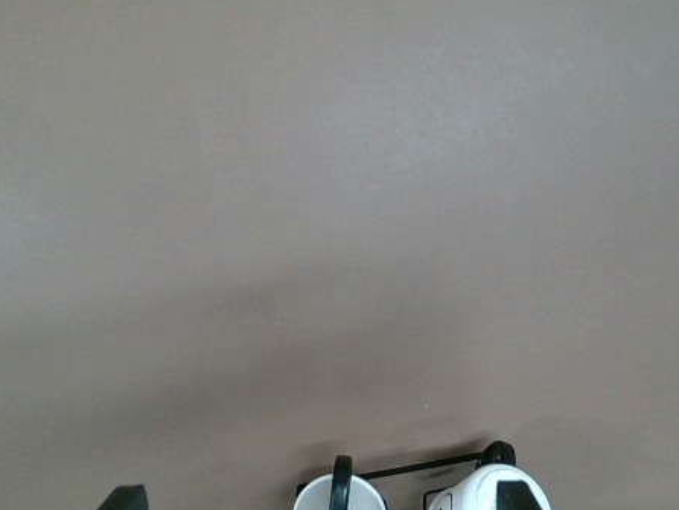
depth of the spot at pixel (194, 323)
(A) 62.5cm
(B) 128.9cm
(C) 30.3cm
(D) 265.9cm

(A) 62.5cm

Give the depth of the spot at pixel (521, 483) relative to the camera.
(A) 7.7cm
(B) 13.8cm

(B) 13.8cm

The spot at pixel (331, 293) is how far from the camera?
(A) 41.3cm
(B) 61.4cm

(B) 61.4cm

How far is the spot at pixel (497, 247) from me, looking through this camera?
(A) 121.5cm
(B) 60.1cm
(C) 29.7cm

(B) 60.1cm

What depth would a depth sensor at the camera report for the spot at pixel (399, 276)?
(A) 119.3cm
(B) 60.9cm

(B) 60.9cm

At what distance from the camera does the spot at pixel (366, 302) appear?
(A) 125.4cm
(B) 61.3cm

(B) 61.3cm

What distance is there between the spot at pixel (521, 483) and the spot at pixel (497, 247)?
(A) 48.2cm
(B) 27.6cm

(A) 48.2cm

